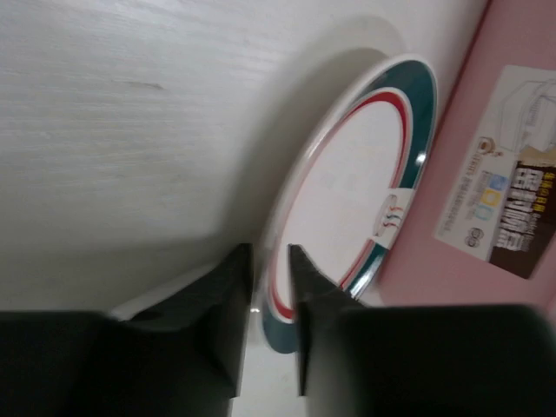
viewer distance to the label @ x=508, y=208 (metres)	0.267
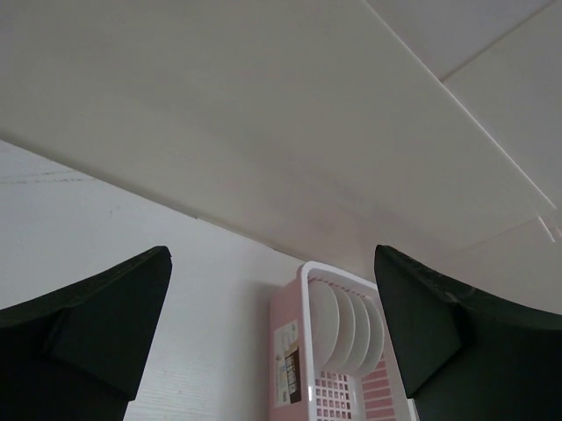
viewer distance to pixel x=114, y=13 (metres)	0.440
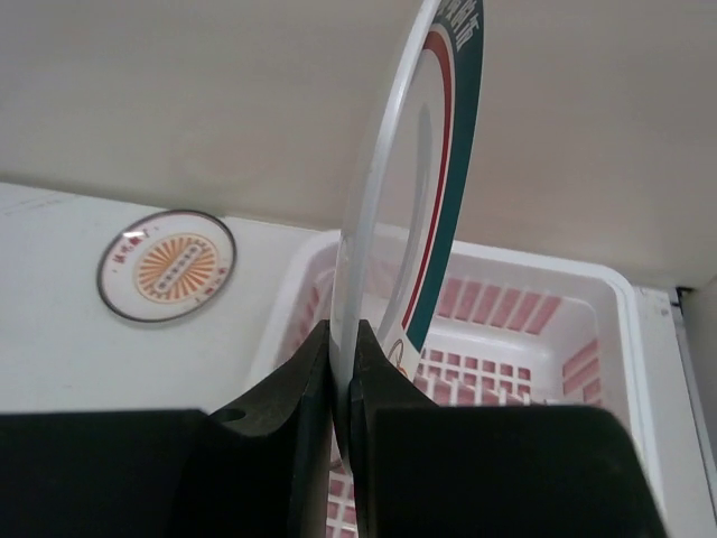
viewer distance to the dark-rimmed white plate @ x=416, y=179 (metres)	0.181
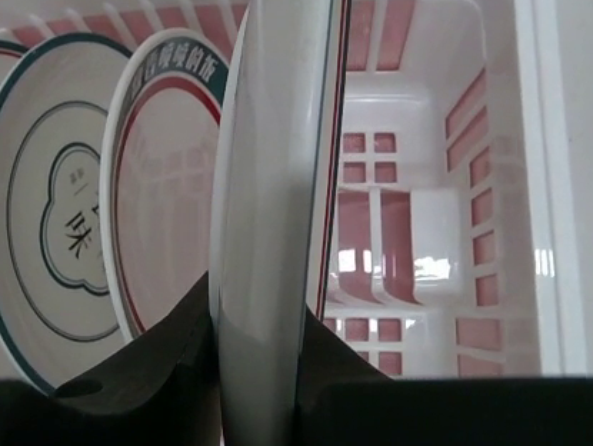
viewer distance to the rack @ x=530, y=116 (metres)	0.229
